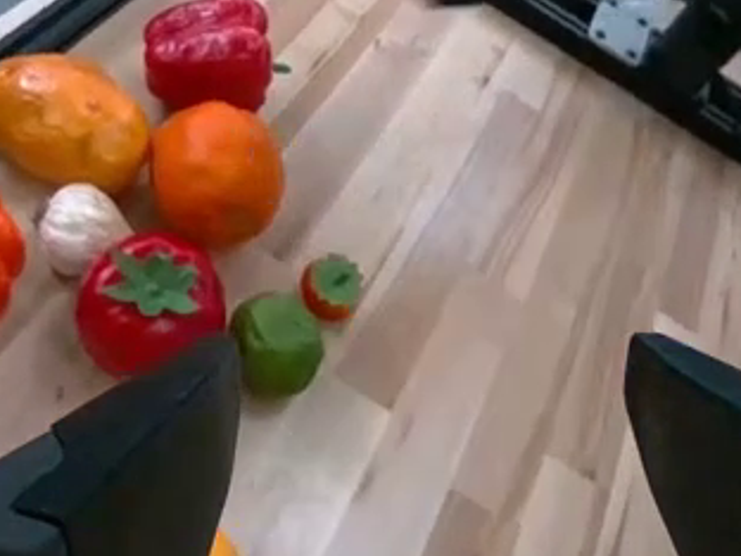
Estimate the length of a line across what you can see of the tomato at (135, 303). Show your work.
Actual size ≈ 6.5 cm
Endpoints: (79, 334), (211, 263)
Size in the image = √((211 − 79)² + (334 − 263)²) = 150 px
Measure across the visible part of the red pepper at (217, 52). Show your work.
Actual size ≈ 7.0 cm
Endpoints: (145, 58), (268, 49)
Size in the image = √((268 − 145)² + (58 − 49)²) = 123 px
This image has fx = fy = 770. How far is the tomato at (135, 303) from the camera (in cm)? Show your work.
Distance = focal length × actual size / size in the image = 770 × 6.5 / 150 = 33.4 cm
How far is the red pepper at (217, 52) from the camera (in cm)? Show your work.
Distance = focal length × actual size / size in the image = 770 × 7.0 / 123 = 43.8 cm
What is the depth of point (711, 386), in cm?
8.6
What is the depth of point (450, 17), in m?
0.617
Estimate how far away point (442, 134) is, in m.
0.543
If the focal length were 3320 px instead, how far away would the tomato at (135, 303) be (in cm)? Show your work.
Distance = focal length × actual size / size in the image = 3320 × 6.5 / 150 = 143.9 cm
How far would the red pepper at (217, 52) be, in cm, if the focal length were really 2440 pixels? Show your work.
Distance = focal length × actual size / size in the image = 2440 × 7.0 / 123 = 138.9 cm
